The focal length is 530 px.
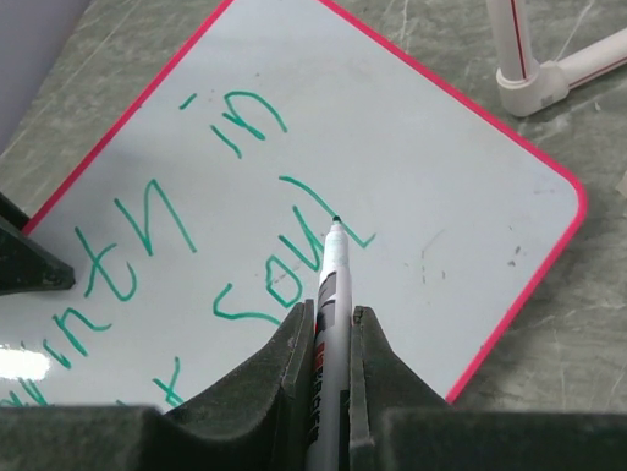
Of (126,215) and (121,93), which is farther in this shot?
(121,93)

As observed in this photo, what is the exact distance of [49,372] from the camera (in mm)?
350

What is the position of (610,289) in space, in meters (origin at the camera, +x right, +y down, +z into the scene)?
(0.210, 0.038, 0.357)

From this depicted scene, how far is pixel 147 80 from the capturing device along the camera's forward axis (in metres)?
0.709

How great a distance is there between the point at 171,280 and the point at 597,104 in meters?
0.359

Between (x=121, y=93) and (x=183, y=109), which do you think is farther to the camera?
(x=121, y=93)

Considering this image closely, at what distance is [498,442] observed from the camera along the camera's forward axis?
33mm

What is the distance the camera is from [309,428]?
0.333 feet

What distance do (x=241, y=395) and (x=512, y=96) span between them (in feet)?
1.302

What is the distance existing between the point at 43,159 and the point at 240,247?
496mm

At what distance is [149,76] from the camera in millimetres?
711

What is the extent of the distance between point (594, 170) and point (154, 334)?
346mm

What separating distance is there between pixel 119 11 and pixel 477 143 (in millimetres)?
659

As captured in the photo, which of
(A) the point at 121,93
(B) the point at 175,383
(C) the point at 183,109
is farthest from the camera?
(A) the point at 121,93

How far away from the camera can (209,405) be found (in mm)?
80

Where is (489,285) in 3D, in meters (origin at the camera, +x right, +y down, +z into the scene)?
(0.121, 0.035, 0.355)

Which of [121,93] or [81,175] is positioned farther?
[121,93]

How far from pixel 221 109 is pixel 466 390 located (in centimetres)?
26.4

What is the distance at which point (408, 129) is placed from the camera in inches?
14.61

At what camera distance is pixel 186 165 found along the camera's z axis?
0.369 m

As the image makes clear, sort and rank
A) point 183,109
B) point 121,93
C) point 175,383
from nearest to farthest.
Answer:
point 175,383 < point 183,109 < point 121,93

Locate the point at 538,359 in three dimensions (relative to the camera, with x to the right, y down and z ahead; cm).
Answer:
(15.9, 8.7, 35.9)

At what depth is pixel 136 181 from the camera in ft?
1.207
